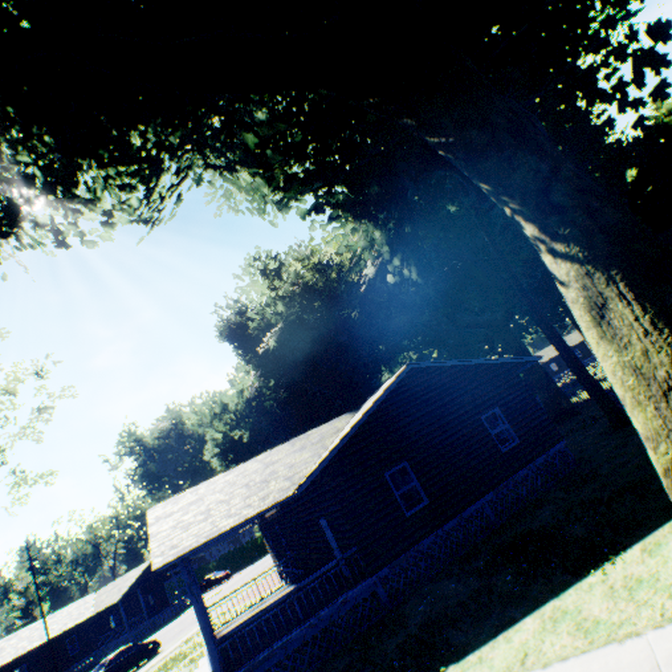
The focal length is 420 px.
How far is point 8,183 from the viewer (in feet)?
46.3

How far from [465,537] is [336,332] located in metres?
20.1

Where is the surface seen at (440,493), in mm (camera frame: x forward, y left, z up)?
(15791, -3830, -5703)

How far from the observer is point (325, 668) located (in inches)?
481

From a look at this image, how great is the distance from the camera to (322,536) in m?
17.4

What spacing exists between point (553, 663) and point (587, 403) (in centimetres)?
3084

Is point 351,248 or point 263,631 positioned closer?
point 263,631

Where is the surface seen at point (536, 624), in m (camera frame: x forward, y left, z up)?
(8.60, -3.92, -5.62)

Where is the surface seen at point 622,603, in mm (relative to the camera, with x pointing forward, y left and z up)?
(7746, -5069, -4708)

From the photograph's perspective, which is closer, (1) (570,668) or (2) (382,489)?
(1) (570,668)

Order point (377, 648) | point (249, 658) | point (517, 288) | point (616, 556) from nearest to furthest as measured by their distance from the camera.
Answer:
point (616, 556)
point (377, 648)
point (249, 658)
point (517, 288)

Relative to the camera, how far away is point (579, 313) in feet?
34.1

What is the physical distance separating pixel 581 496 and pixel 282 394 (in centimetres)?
1978

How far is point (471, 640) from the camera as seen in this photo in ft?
30.7

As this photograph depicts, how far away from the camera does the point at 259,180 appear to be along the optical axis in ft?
48.9

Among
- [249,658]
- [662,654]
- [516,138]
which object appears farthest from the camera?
[249,658]

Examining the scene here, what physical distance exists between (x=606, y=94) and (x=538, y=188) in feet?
39.5

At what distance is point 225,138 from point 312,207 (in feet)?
16.3

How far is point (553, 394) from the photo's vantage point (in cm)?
3209

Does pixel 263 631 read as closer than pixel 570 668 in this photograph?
No

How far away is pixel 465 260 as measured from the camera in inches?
865

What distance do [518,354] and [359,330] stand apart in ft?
42.7

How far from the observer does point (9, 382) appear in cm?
2355
